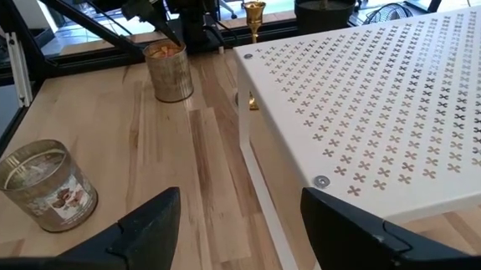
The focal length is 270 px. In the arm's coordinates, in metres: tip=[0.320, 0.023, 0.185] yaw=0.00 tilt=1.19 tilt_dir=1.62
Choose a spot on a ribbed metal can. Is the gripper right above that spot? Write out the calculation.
Ribbed metal can: at (166, 54)
Where the gripper would land: below the image
Error right in the image ~ -0.123 m
Error up in the image ~ 0.400 m
Image right, in the arm's axes = (cos(yaw), sin(yaw)) = (cos(0.00), sin(0.00)) = (1.000, 0.000)
Image up, in the arm's axes = (-sin(yaw), cos(yaw)) = (0.000, 1.000)
Move = error right * image right + error up * image up = -0.123 * (1.000, 0.000) + 0.400 * (0.000, 1.000) = (-0.123, 0.400) m
Goal = tip + move = (0.320, 0.023) + (-0.123, 0.400) = (0.197, 0.423) m
Length of the move = sqrt((-0.123)**2 + 0.400**2) = 0.418 m
Lined up (within 0.02 m)? 0.418 >= 0.02, so no
